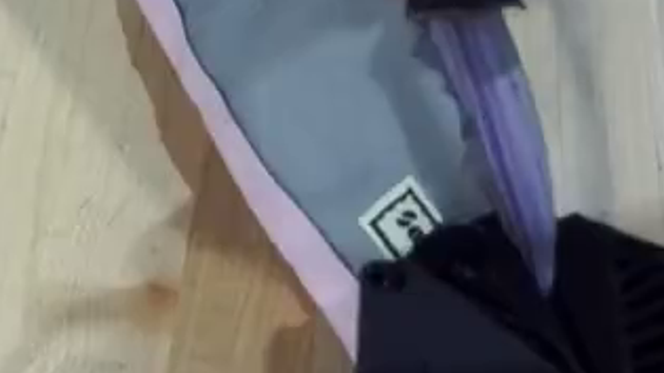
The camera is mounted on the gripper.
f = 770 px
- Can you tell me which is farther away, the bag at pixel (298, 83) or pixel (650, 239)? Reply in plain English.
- That would be pixel (650, 239).
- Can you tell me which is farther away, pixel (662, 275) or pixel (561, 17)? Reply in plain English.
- That would be pixel (561, 17).
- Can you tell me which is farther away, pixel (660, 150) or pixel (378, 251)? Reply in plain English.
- That would be pixel (660, 150).
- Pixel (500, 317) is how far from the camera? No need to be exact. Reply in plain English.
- 15 cm, roughly.
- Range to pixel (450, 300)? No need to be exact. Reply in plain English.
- The camera is 16 cm from pixel (450, 300).
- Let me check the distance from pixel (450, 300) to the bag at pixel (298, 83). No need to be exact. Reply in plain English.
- roughly 9 cm
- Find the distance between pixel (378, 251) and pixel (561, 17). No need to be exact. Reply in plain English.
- 17 cm or so.
